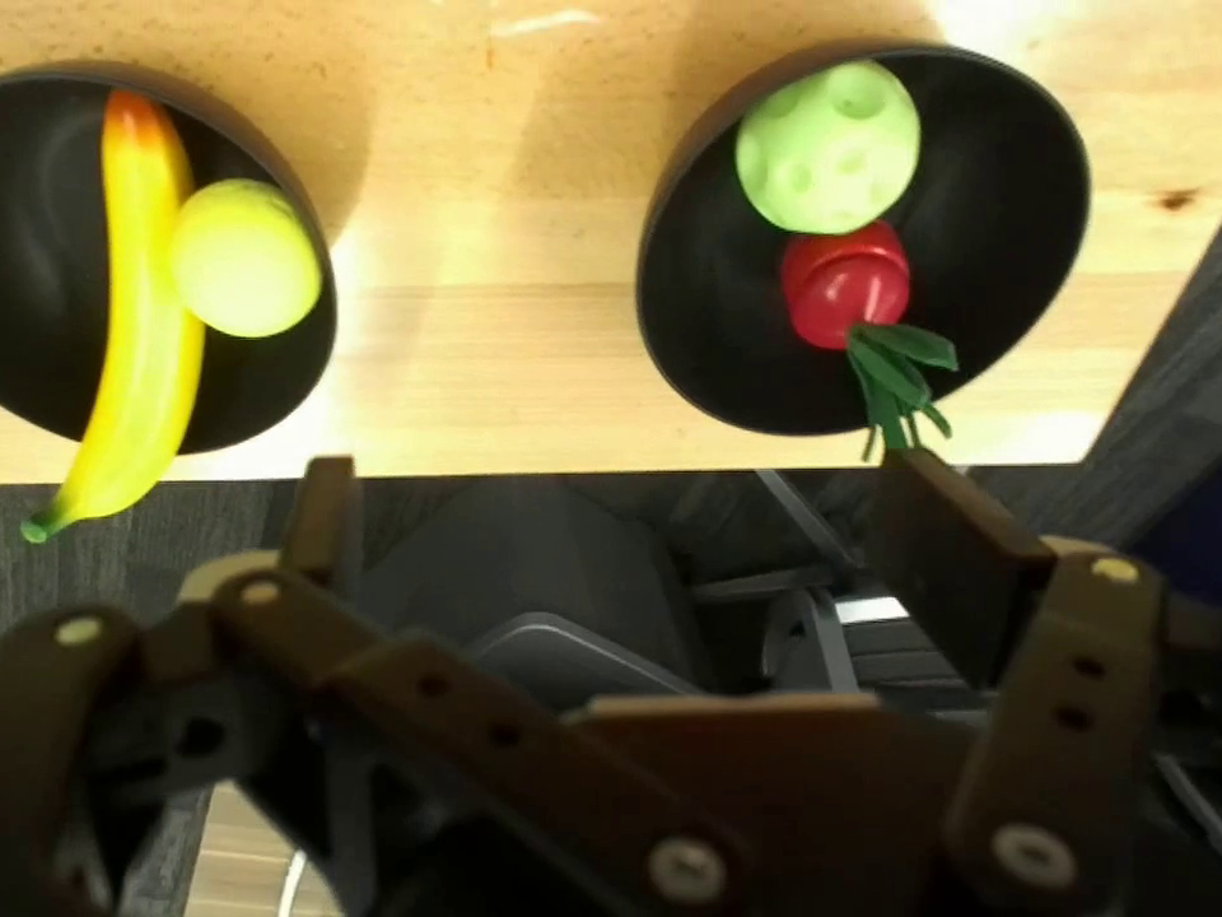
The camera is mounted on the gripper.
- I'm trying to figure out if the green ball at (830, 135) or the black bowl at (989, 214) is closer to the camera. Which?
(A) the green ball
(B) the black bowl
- (A) the green ball
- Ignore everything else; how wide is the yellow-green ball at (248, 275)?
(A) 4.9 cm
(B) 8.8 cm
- (A) 4.9 cm
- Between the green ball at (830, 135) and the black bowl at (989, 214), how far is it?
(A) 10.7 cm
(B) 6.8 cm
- (A) 10.7 cm
